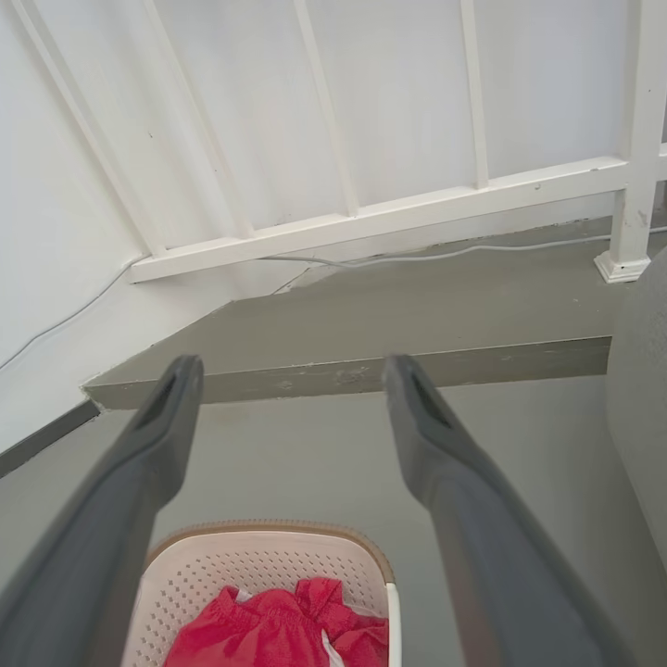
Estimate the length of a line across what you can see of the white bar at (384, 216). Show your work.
Actual size ≈ 79.9 cm
Edge pixels: (136, 264), (626, 170)
Apparent size = √((626 − 136)² + (264 − 170)²) = 499 px
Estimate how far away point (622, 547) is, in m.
0.461
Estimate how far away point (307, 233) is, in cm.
75.6
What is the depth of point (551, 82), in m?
0.752
